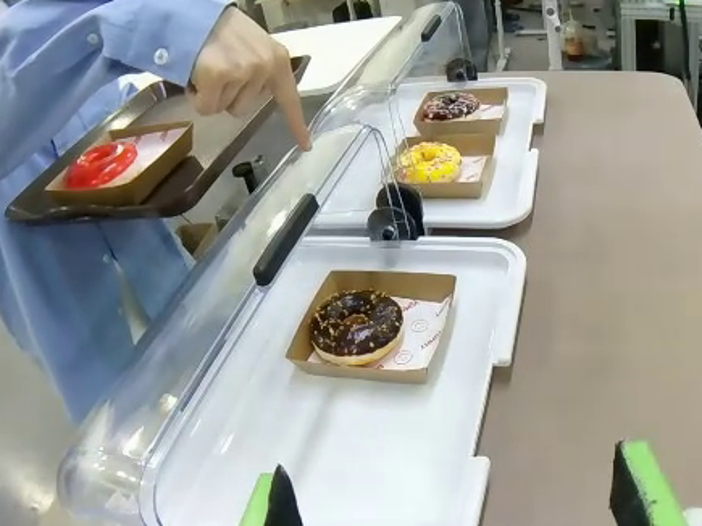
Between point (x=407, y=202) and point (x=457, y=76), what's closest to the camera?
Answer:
Point (x=407, y=202).
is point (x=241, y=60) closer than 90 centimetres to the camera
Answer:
Yes.
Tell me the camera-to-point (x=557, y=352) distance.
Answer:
About 51.9 centimetres.
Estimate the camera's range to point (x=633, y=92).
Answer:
About 92.3 centimetres.
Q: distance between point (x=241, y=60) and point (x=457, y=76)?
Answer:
About 69.1 centimetres.
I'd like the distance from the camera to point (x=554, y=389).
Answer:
About 48.6 centimetres.
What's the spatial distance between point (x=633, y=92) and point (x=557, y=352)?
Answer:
About 63.8 centimetres.
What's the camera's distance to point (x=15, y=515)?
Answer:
About 160.9 centimetres.
